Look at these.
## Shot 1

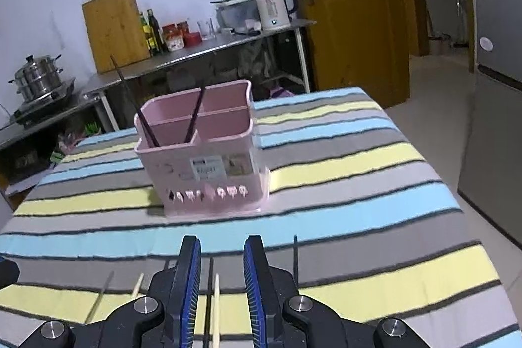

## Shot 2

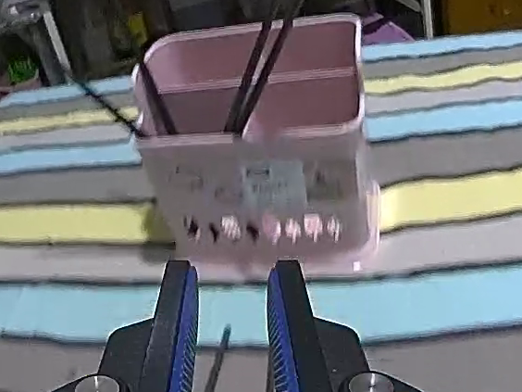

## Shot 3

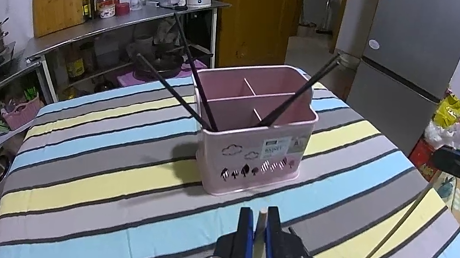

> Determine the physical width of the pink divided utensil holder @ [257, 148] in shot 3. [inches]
6 inches
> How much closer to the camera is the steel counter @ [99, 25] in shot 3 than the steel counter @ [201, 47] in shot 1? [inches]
20 inches
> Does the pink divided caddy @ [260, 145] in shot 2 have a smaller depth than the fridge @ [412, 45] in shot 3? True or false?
true
